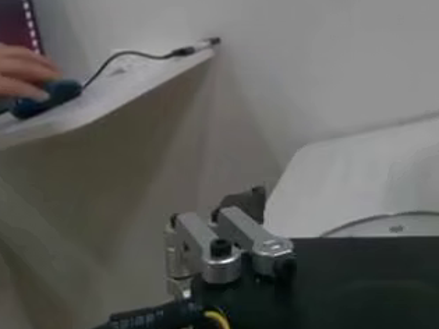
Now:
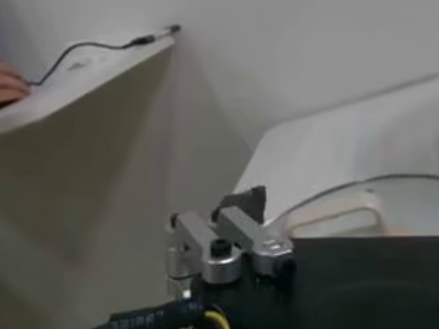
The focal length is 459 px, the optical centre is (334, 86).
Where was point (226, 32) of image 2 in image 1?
[265, 48]
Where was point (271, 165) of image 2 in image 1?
[300, 186]
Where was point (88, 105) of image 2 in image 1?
[127, 110]
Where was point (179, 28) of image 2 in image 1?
[219, 41]
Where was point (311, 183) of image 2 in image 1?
[339, 211]
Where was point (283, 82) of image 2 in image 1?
[318, 102]
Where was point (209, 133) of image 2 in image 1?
[241, 146]
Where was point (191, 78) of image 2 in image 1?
[228, 91]
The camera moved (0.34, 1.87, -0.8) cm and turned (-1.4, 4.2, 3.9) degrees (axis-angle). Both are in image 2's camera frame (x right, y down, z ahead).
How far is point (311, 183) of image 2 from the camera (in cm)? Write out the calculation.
In image 1: (339, 211)
Lens distortion: small
With the camera's turn undone = (339, 211) rotated by (1.4, -4.2, -3.9) degrees = (313, 200)
Disparity in y = 200 − 183 = 17 px
Pixels from centre = 200 − 86 = 114 px
Depth = (focal length × move down − pixels from centre × move ahead) ÷ disparity = (459 × 1.87 − 114 × (-0.8)) ÷ 17 = (858.33 − (-91.2)) ÷ 17 = 949.53 ÷ 17 = 55.9 cm
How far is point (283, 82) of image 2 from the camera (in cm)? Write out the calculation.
In image 1: (318, 102)
Lens distortion: small
With the camera's turn undone = (318, 102) rotated by (1.4, -4.2, -3.9) degrees = (285, 93)
Disparity in y = 93 − 82 = 11 px
Pixels from centre = 93 − 86 = 7 px
Depth = (focal length × move down − pixels from centre × move ahead) ÷ disparity = (459 × 1.87 − 7 × (-0.8)) ÷ 11 = (858.33 − (-5.6)) ÷ 11 = 863.93 ÷ 11 = 78.5 cm
